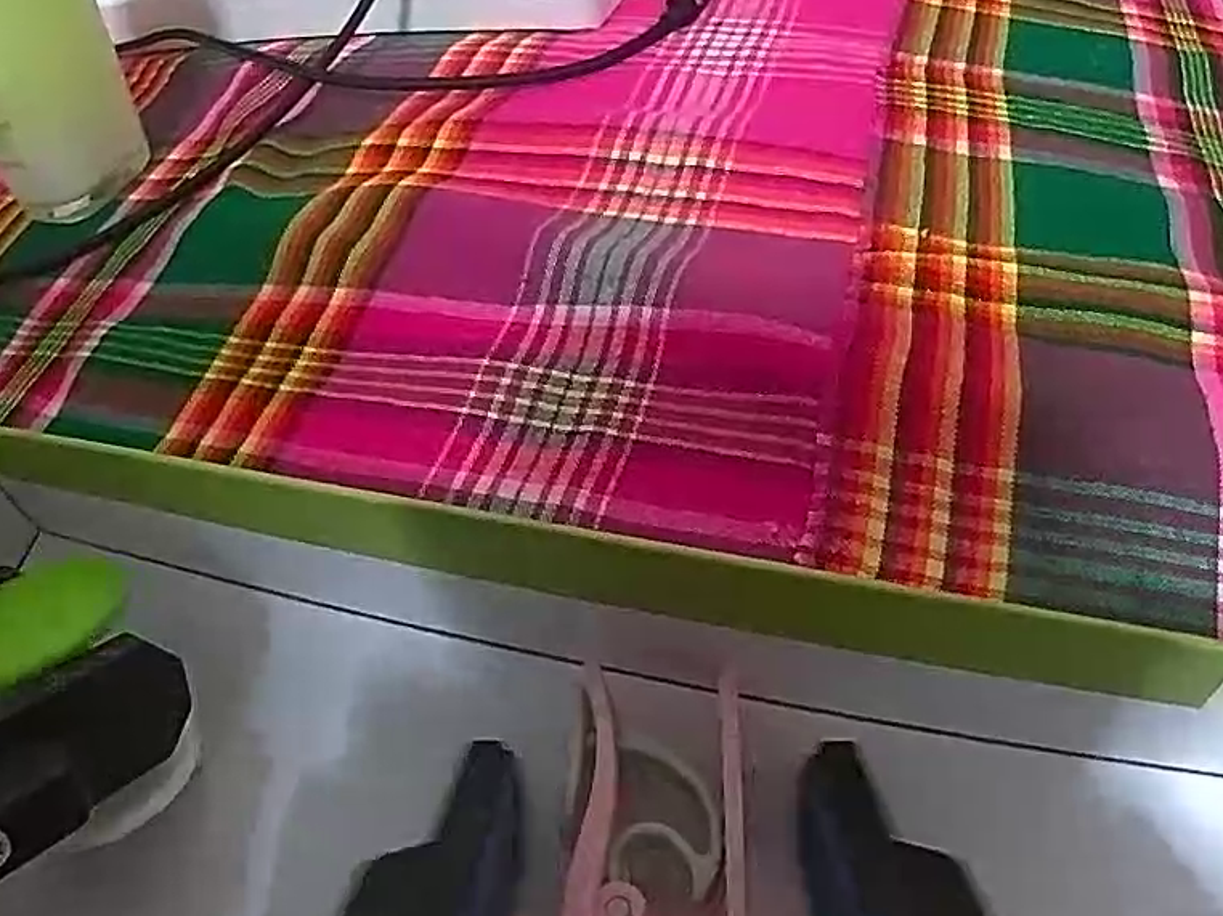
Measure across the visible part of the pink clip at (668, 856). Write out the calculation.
Actual size ≈ 2.0 cm
Endpoints: (573, 849), (747, 863)
Size in the image = √((747 - 573)² + (863 - 849)²) = 175 px
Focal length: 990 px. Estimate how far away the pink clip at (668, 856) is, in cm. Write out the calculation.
Depth = focal length × actual size / size in the image = 990 × 2.0 / 175 = 11.3 cm
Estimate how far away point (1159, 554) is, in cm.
14.3
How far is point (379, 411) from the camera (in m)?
0.178
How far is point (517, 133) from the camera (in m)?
0.222
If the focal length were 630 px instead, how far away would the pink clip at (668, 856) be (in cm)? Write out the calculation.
Depth = focal length × actual size / size in the image = 630 × 2.0 / 175 = 7.2 cm
